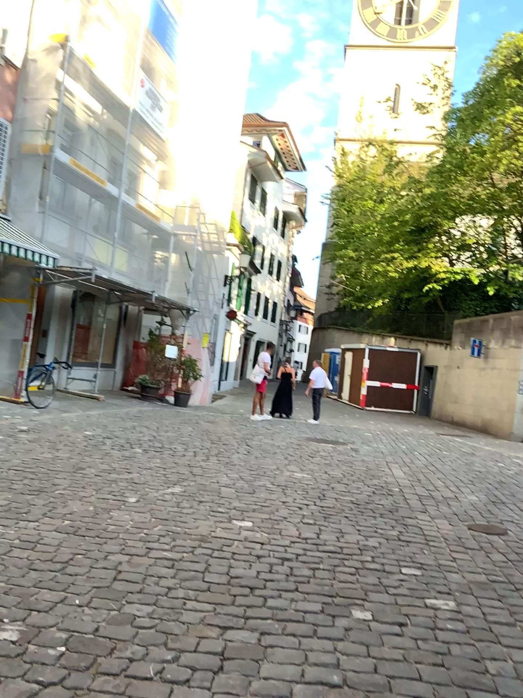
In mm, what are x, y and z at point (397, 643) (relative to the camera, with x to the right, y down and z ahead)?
(607, 1335, 2568)

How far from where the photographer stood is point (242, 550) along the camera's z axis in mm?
3619

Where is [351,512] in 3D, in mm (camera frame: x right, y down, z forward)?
(774, 1455, 4938)

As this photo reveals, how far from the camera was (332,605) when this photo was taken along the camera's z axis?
113 inches

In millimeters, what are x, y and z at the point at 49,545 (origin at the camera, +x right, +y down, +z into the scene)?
(-1257, 1212, 3451)

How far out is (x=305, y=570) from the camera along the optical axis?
337cm

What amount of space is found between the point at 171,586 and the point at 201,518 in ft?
4.03

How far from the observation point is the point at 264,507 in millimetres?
4738

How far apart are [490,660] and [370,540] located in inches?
64.5

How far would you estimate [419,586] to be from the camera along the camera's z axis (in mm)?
3256

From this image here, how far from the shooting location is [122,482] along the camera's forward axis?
480 centimetres

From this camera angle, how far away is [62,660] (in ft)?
7.27

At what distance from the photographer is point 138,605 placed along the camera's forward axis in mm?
2738

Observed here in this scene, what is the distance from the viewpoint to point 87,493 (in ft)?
14.6
